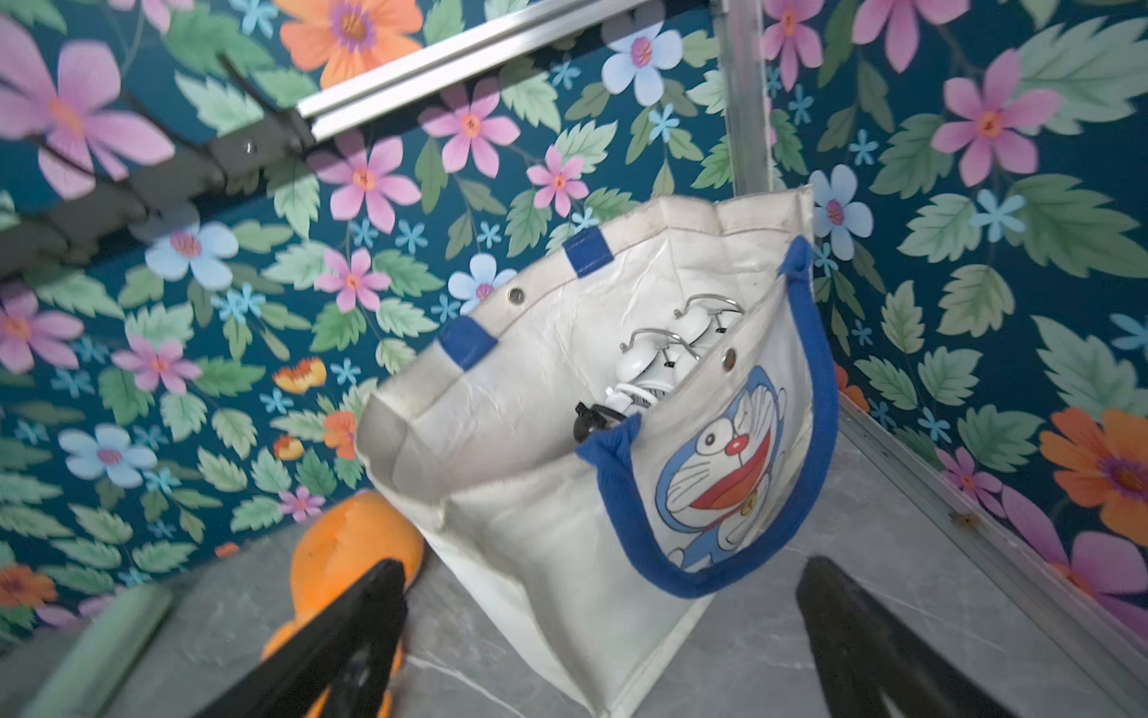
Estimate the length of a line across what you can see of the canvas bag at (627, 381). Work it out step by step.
Physical span ≈ 27.2 cm
Edges: (524, 271), (781, 546)
Span in pixels = √((781 - 524)² + (546 - 271)²) = 376 px
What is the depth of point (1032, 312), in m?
0.25
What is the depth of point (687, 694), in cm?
28.0
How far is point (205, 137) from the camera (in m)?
0.36
